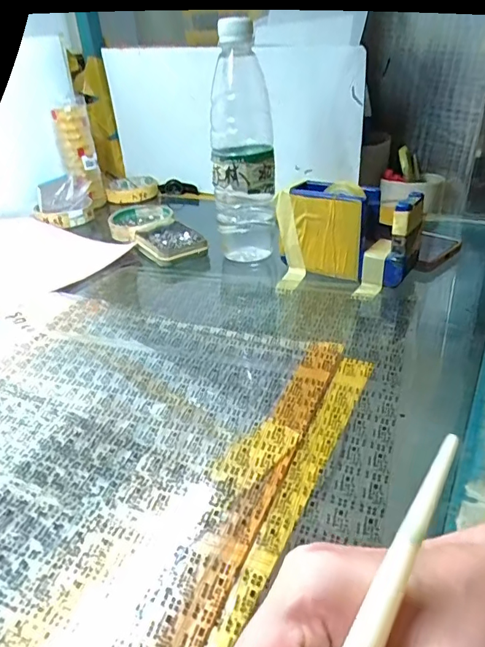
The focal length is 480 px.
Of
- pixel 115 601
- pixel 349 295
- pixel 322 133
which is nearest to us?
pixel 115 601

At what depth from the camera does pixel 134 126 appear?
0.874 meters

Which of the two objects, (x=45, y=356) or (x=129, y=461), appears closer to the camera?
(x=129, y=461)

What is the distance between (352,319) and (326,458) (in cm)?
15.6

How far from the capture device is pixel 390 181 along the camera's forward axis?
26.36 inches

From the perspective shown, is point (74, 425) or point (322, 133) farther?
point (322, 133)

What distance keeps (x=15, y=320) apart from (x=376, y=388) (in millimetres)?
320

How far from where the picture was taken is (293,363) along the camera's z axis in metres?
0.351

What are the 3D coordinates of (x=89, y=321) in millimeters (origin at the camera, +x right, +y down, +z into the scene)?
(-135, -2, 425)

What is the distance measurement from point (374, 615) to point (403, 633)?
1.2 centimetres

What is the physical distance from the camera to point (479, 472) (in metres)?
0.269

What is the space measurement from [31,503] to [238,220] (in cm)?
35.5

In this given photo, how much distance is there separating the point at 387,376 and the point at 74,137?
0.606 meters

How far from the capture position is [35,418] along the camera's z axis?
31.8cm

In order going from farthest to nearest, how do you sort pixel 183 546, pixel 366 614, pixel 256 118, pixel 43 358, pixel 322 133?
pixel 322 133 > pixel 256 118 > pixel 43 358 > pixel 183 546 > pixel 366 614

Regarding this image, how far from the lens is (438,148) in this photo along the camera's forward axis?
2.410 ft

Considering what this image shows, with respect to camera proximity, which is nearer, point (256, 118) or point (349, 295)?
point (349, 295)

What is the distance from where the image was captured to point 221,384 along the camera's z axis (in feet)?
1.093

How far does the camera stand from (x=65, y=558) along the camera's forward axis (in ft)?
0.747

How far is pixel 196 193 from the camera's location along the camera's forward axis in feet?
2.617

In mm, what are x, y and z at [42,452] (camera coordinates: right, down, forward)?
(-121, 78, 291)

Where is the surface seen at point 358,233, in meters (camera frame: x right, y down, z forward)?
(0.111, -0.085, 0.457)

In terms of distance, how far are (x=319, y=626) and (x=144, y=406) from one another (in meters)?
0.197
